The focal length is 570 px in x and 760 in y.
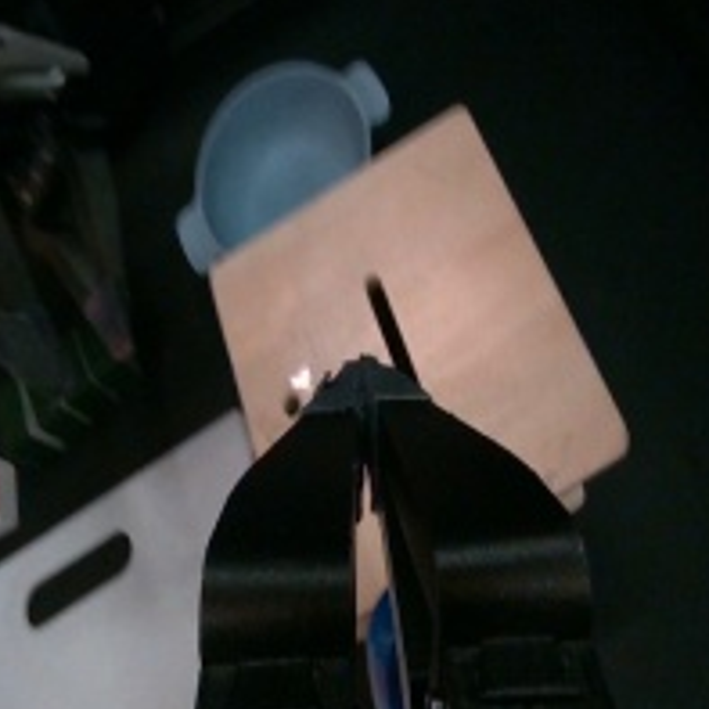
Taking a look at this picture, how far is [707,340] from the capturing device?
1.116 ft

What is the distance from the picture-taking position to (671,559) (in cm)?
31.8

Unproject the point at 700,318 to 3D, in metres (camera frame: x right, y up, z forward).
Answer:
(0.206, 0.016, 0.344)

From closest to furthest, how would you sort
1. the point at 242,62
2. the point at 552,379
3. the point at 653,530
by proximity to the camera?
the point at 552,379
the point at 653,530
the point at 242,62

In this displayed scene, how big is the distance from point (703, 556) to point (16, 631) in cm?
42.2

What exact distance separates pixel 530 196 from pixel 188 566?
0.288m

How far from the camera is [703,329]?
1.122 feet

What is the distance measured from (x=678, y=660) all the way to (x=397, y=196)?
0.235 m

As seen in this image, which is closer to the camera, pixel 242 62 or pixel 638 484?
pixel 638 484

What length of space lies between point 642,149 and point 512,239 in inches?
6.51

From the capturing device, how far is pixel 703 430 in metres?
0.330

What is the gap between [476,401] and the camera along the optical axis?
0.255m

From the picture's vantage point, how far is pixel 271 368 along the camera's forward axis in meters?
0.273

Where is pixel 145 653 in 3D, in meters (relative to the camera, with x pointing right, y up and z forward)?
(-0.130, -0.139, 0.349)

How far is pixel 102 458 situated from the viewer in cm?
38.7

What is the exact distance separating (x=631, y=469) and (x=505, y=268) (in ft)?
0.446

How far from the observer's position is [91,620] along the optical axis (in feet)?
1.182

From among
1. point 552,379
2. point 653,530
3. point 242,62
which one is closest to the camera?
point 552,379

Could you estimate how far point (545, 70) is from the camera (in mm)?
398

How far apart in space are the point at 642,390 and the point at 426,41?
239 millimetres

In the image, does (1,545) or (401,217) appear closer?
(401,217)

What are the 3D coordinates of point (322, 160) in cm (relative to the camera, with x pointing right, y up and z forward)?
(-2.3, 10.2, 39.1)

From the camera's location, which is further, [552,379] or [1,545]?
[1,545]
